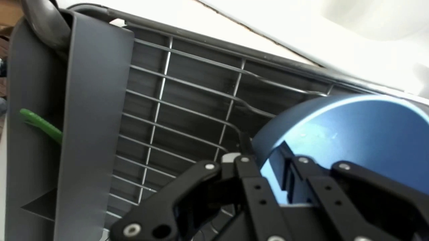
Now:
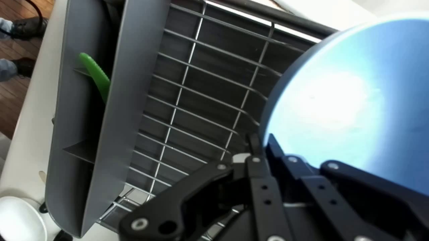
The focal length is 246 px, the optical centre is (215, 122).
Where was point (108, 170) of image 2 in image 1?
[75, 225]
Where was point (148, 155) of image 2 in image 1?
[126, 197]
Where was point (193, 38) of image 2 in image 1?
[161, 74]
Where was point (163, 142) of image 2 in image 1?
[140, 183]
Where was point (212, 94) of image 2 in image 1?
[187, 131]
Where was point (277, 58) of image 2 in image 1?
[253, 90]
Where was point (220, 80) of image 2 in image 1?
[194, 115]
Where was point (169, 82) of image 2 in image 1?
[141, 120]
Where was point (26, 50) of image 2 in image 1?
hidden
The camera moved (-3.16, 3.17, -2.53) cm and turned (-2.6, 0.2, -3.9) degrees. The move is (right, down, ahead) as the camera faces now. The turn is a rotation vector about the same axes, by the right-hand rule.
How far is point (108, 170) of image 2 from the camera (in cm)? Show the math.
In image 1: (75, 225)
Lens distortion: small
Corrected for the turn = (75, 225) rotated by (2.6, -0.2, 3.9) degrees = (70, 203)
Disparity in x = 70 - 108 = -38 px
Pixels from centre = 70 - 215 = -145 px
Depth = (focal length * move right - pixels from centre * move ahead) / disparity = (246 * (-3.16) - (-145) * (-2.53)) / (-38) = (-777.36 - 366.85) / (-38) = -1144.21 / (-38) = 30.1 cm
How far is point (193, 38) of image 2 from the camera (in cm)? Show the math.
In image 1: (161, 74)
Lens distortion: small
Corrected for the turn = (161, 74) rotated by (2.6, -0.2, 3.9) degrees = (163, 59)
Disparity in x = 163 - 193 = -30 px
Pixels from centre = 163 - 215 = -52 px
Depth = (focal length * move right - pixels from centre * move ahead) / disparity = (246 * (-3.16) - (-52) * (-2.53)) / (-30) = (-777.36 - 131.56) / (-30) = -908.92 / (-30) = 30.3 cm
